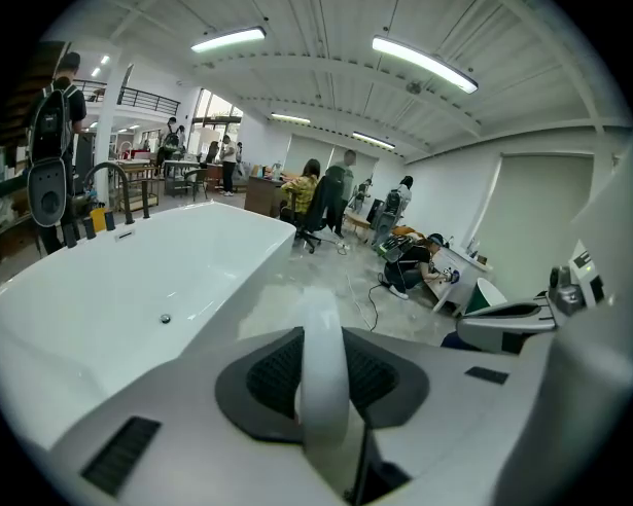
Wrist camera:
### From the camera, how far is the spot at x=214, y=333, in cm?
About 32.4 cm.

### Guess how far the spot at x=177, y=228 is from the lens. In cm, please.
About 63.6 cm.

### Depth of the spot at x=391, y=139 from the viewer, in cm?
About 339.8 cm.

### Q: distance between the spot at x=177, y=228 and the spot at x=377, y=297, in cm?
About 173.3 cm.

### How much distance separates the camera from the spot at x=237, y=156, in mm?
About 3401 mm.

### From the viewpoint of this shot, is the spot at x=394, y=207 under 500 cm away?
Yes.

